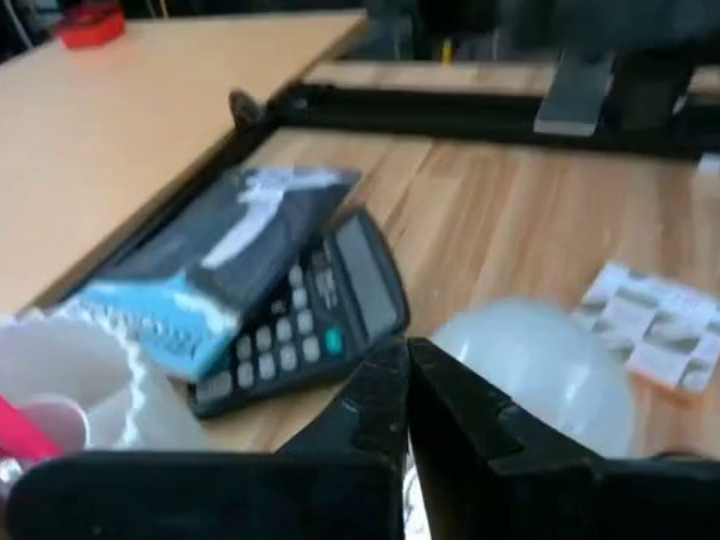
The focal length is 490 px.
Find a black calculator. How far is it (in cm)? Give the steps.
Location: (333, 309)
Edges: (205, 417), (390, 257)
Size in the image = √((390 - 205)² + (417 - 257)²) = 245 px
Actual size ≈ 14.2 cm
Distance from the camera = focal length × actual size / size in the image = 490 × 14.2 / 245 = 28.4 cm
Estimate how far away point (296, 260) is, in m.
0.337
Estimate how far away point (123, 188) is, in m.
0.517
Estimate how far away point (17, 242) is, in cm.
47.5
